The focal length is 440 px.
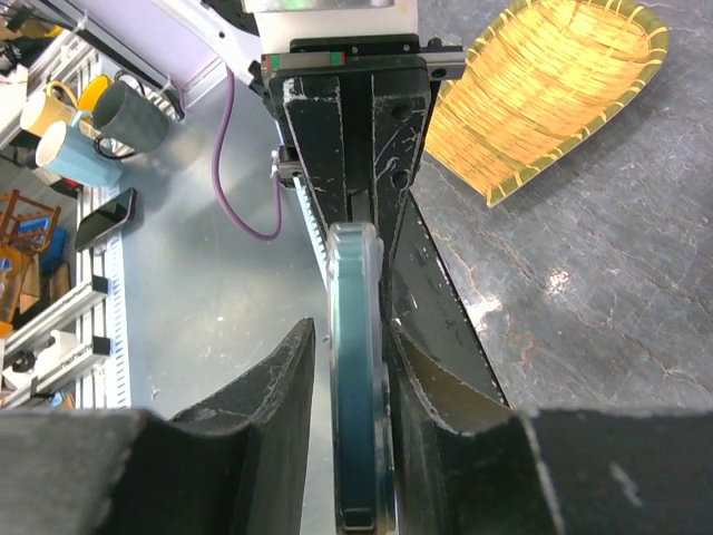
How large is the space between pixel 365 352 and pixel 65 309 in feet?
2.530

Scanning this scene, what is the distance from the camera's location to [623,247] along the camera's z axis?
0.356m

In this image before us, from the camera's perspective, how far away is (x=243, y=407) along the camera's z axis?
0.078 m

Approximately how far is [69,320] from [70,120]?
1.199 feet

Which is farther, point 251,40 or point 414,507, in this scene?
point 251,40

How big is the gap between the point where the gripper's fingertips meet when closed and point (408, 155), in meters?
0.080

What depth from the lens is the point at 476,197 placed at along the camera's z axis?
434mm

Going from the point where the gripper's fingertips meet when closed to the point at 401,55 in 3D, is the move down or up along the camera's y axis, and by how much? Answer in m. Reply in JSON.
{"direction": "up", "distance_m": 0.101}

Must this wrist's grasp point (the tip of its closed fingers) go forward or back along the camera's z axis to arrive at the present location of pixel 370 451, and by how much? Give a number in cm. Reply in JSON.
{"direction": "back", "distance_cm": 6.1}

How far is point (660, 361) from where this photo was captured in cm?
32.1

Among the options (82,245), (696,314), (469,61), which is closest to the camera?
(696,314)

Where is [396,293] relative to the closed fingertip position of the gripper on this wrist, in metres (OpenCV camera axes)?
(0.044, 0.005, 0.295)

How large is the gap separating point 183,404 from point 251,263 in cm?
19.6

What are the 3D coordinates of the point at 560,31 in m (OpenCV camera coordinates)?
(0.203, -0.233, 0.424)

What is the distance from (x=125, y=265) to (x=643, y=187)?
70.3 centimetres

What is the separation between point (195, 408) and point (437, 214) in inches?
15.65

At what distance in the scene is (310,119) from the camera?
16.6cm

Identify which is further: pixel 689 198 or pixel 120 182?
pixel 120 182

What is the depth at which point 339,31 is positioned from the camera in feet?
0.534

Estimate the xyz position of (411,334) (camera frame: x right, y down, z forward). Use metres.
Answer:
(0.055, 0.064, 0.423)

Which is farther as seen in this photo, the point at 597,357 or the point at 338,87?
the point at 597,357

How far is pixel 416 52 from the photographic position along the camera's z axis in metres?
0.168

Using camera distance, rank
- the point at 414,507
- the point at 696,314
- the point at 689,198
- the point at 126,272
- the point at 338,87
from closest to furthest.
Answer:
1. the point at 414,507
2. the point at 338,87
3. the point at 696,314
4. the point at 689,198
5. the point at 126,272

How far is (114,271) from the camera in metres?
0.711

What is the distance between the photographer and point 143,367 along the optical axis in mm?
604

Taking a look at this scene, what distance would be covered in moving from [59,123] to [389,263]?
0.754 metres

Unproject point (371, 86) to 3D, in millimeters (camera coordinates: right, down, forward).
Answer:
(6, -68, 163)
